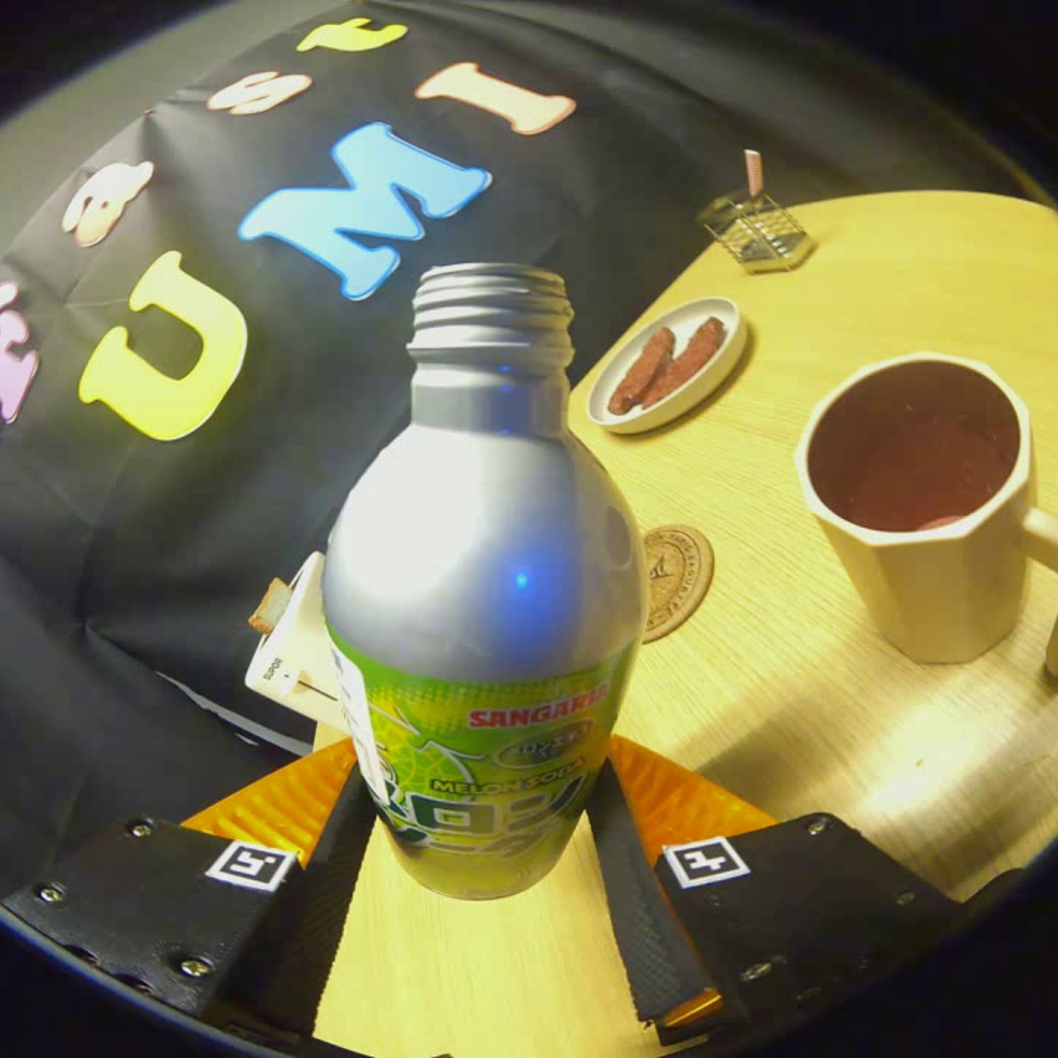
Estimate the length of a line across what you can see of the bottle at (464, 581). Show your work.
Actual size ≈ 5.9 cm
Edge pixels: (321, 581), (645, 581)
Size in the image = 645 − 321 = 324 px
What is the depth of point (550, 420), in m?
0.081
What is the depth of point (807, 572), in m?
0.224
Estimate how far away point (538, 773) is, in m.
0.089
